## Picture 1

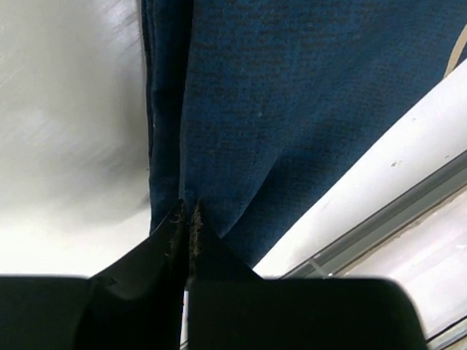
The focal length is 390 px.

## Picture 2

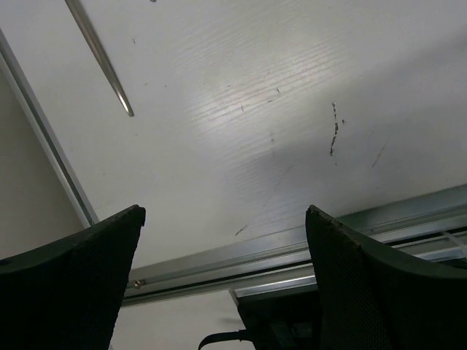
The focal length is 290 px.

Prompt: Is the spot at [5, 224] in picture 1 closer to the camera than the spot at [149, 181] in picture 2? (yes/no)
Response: yes

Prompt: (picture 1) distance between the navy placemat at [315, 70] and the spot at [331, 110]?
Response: 30 millimeters

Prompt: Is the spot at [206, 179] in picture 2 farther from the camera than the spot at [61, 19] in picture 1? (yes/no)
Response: yes

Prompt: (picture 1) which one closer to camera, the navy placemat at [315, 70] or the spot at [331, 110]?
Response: the navy placemat at [315, 70]

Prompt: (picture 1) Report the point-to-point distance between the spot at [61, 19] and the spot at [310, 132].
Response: 101 millimeters

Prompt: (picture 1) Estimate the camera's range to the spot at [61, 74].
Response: 117 millimeters

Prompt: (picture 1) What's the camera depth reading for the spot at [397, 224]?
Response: 311 millimeters

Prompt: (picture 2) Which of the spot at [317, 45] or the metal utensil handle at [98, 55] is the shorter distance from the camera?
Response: the spot at [317, 45]

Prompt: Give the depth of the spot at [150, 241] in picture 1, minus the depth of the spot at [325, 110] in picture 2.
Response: -115 millimeters

